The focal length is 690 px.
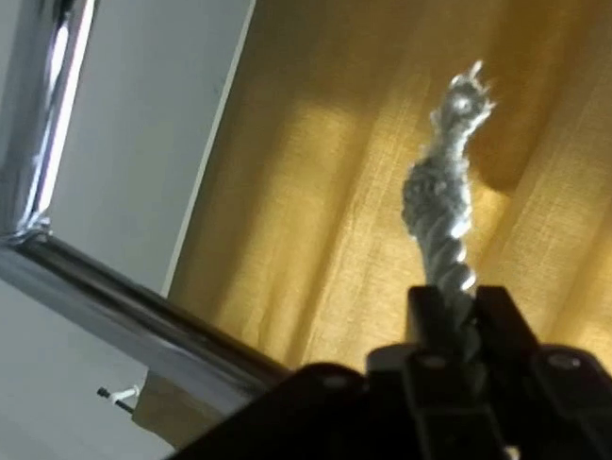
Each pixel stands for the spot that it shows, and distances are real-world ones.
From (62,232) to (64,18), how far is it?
1.36 meters

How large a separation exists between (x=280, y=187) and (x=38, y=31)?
0.91 meters

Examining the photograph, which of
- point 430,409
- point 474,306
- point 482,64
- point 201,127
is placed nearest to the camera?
point 430,409

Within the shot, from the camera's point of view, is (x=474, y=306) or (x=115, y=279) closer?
(x=474, y=306)

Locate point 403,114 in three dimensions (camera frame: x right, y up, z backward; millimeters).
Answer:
(140, 164, -991)

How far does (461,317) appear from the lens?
0.15 meters

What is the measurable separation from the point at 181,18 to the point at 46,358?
829 mm

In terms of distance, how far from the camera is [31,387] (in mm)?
1635

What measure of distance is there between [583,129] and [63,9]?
0.77 meters

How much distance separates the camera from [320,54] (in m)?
1.09

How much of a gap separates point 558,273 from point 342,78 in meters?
0.43

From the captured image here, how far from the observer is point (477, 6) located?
0.94 meters

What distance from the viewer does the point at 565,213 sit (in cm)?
88.6

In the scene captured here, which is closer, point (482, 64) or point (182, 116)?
point (482, 64)

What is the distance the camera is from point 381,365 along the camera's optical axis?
0.435 feet

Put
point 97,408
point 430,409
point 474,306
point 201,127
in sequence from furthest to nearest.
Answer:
point 97,408, point 201,127, point 474,306, point 430,409

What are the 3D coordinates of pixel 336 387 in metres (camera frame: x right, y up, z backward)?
(0.005, -0.027, -0.115)

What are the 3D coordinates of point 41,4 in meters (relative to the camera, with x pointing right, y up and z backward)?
(-0.093, 0.079, -0.248)

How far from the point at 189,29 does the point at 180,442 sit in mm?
768

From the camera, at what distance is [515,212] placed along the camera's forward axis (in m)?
0.91

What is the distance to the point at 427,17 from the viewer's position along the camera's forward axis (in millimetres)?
965

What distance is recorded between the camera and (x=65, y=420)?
1606 millimetres
